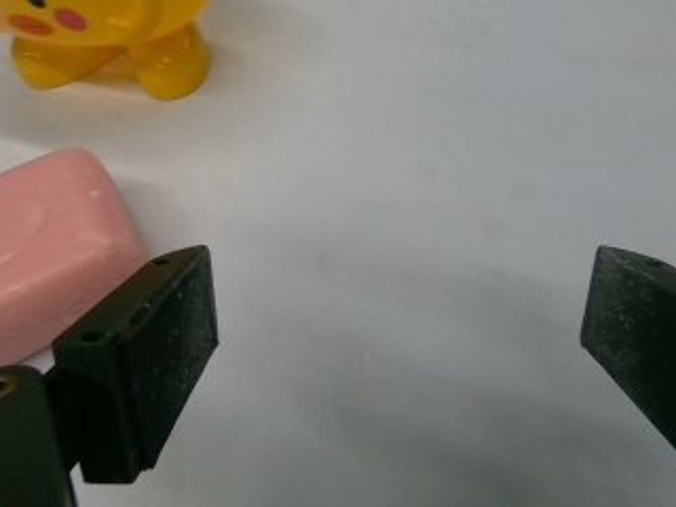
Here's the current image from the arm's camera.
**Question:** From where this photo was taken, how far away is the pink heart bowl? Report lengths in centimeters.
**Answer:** The camera can't see the pink heart bowl from here.

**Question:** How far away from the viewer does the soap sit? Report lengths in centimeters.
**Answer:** The soap lies at roughly 12.5 cm from the camera.

